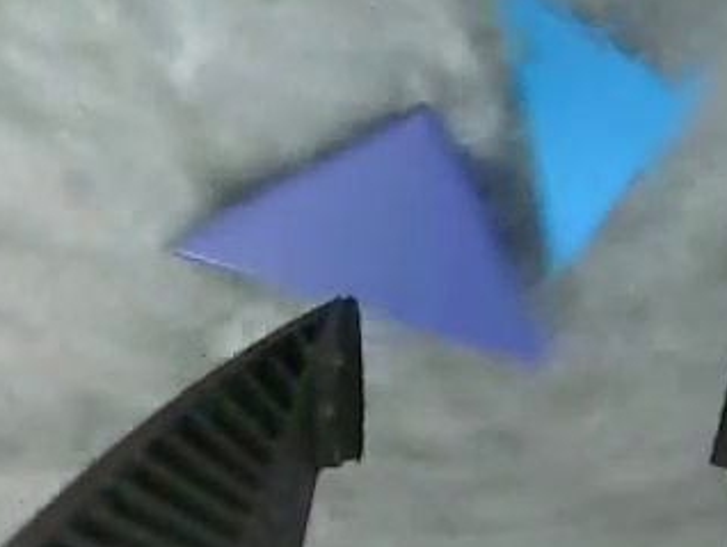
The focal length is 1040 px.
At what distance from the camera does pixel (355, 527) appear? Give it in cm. 20.1 centimetres
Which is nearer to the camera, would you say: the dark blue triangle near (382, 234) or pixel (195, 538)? pixel (195, 538)
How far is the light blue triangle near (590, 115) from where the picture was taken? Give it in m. 0.159 metres
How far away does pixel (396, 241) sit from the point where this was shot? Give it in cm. 17.0 centimetres
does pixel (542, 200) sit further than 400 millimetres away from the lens no
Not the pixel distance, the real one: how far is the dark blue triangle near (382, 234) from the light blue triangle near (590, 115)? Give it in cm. 3.9 centimetres
